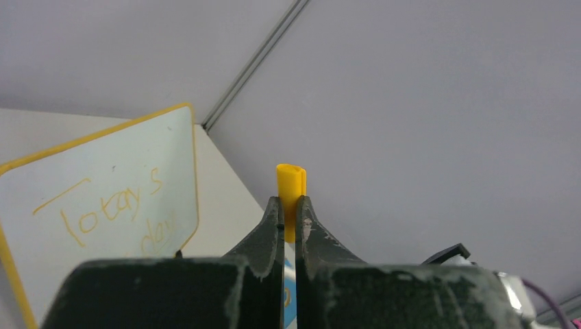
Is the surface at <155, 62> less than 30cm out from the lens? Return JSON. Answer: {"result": false}
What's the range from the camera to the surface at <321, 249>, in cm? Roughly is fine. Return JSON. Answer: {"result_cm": 8}
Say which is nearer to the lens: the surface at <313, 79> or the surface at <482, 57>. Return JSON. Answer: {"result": "surface at <482, 57>"}
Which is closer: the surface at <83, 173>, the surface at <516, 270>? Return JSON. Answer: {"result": "surface at <83, 173>"}
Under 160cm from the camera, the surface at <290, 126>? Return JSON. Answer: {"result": true}
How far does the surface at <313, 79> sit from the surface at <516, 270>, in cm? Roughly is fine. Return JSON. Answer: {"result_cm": 72}
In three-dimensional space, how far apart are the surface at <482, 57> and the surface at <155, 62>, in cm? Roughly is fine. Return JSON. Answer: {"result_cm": 79}
